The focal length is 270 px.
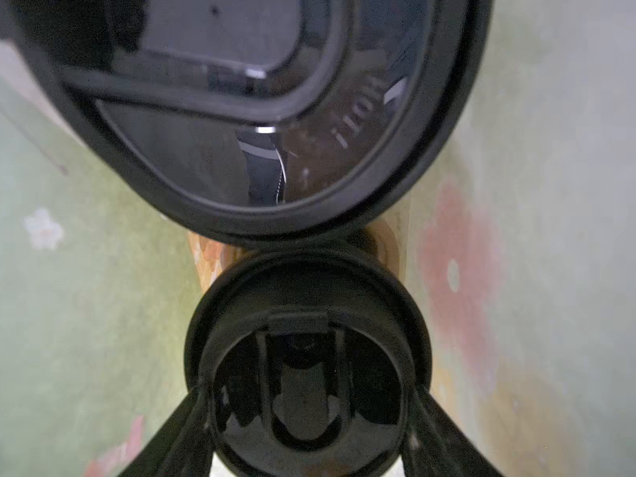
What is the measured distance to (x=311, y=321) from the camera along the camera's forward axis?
0.250ft

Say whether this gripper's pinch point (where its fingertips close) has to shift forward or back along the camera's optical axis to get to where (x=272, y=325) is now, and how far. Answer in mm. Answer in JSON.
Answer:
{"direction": "back", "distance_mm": 18}

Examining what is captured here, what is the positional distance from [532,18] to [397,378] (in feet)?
0.650

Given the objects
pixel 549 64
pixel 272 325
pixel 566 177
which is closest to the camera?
pixel 272 325

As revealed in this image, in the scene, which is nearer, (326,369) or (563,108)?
(326,369)

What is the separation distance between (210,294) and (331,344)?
44 millimetres

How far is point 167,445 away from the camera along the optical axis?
63mm

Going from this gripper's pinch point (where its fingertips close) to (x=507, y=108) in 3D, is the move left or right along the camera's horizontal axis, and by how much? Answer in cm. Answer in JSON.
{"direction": "right", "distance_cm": 12.2}

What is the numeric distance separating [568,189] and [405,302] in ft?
0.570

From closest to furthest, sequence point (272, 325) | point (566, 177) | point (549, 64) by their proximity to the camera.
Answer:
point (272, 325) → point (549, 64) → point (566, 177)

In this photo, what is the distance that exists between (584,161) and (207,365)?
0.243 metres

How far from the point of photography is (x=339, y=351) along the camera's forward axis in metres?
0.079

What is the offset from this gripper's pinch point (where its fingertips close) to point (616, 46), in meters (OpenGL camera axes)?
(0.173, 0.151, -0.063)

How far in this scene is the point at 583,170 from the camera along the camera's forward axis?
0.183 meters

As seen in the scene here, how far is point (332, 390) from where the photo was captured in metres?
0.084

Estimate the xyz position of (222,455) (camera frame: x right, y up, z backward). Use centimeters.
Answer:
(-3.1, -6.5, -8.5)

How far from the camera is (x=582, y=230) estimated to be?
0.196m

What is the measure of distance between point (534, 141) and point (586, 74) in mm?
40

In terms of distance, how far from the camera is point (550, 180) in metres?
0.185

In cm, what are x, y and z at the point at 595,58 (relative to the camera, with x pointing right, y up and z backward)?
(15.9, 9.8, -16.1)

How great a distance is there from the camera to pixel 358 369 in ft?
0.270

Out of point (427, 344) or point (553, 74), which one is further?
point (553, 74)

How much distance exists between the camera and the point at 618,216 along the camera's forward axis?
0.193 metres

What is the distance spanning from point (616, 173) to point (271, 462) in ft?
0.835

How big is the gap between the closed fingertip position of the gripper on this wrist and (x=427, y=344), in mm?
46

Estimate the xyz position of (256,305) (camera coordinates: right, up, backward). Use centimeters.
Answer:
(-1.8, -1.9, -8.0)

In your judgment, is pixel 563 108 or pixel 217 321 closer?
pixel 217 321
